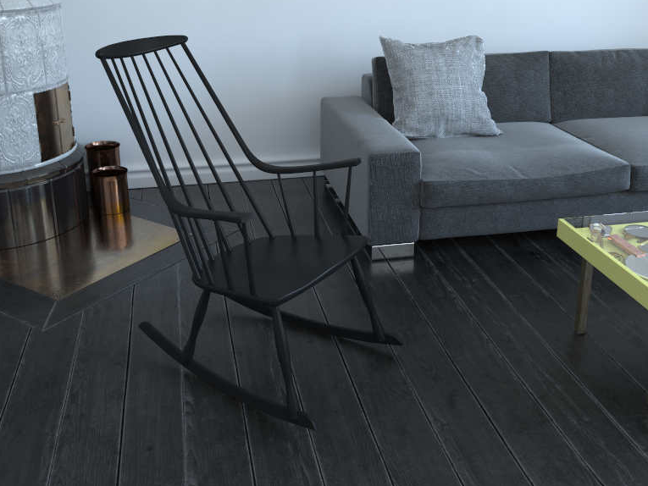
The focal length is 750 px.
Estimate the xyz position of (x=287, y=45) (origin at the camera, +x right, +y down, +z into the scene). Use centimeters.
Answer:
(-19, -104, 386)

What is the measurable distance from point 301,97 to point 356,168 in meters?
0.95

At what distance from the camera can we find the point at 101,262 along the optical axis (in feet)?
10.4

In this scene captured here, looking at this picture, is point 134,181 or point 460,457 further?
point 134,181

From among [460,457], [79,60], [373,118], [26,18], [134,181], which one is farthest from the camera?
[134,181]

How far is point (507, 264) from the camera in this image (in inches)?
124

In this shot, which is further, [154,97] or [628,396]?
[154,97]

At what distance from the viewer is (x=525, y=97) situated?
12.4ft

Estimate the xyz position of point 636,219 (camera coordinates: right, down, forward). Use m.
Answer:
(5.02, -0.38, 11.96)

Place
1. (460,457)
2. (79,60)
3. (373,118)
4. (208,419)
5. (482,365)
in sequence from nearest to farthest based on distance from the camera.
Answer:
1. (460,457)
2. (208,419)
3. (482,365)
4. (373,118)
5. (79,60)

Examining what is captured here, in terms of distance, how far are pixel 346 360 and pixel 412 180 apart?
883 mm

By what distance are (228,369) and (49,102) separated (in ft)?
5.15

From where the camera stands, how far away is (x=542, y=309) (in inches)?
110

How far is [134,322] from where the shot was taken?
108 inches

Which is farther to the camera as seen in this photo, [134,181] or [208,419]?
[134,181]

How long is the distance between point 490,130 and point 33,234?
2.14 metres

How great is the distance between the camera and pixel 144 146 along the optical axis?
2.22 m

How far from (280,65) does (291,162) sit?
55 cm

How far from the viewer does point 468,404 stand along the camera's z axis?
229cm

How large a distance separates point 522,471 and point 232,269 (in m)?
1.00

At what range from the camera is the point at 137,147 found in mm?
3928

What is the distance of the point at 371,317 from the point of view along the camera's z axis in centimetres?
251

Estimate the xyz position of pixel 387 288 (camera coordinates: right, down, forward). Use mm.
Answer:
(249, 174, 2959)
